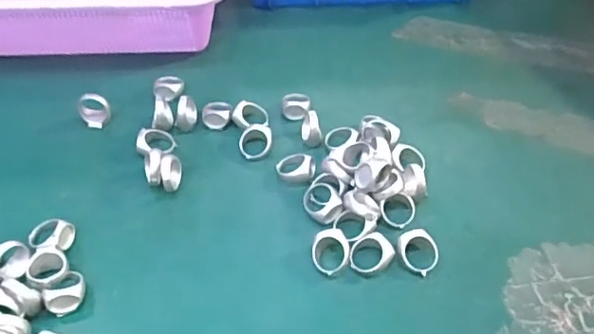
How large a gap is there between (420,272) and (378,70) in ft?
0.68

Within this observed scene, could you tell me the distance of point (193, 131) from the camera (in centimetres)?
43.0

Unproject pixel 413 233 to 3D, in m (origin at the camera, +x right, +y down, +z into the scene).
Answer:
(0.074, 0.043, 0.347)

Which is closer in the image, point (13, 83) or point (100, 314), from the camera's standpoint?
point (100, 314)

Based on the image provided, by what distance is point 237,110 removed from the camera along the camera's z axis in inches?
16.71

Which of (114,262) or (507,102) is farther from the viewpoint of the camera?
(507,102)

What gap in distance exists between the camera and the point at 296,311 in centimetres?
32.8

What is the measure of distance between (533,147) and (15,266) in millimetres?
370

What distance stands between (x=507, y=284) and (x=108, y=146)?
299 mm

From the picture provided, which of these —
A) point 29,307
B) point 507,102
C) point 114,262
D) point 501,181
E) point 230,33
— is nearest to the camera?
point 29,307

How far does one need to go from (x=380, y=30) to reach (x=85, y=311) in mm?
355

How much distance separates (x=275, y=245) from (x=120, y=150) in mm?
147

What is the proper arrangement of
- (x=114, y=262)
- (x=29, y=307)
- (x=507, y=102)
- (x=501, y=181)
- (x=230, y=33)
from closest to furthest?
1. (x=29, y=307)
2. (x=114, y=262)
3. (x=501, y=181)
4. (x=507, y=102)
5. (x=230, y=33)

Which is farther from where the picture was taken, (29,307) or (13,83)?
(13,83)

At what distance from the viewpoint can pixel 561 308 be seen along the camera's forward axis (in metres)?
0.33

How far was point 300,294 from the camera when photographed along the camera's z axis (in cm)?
33.5

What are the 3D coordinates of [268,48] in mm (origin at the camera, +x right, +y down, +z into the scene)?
(-27, -109, 503)

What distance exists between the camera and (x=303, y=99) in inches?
17.43

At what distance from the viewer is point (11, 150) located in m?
0.43

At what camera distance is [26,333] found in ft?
1.01

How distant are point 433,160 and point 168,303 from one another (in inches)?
8.45

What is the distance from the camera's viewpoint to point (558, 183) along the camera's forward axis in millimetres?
392

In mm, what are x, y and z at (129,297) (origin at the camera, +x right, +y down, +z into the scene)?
(-103, 80, 334)
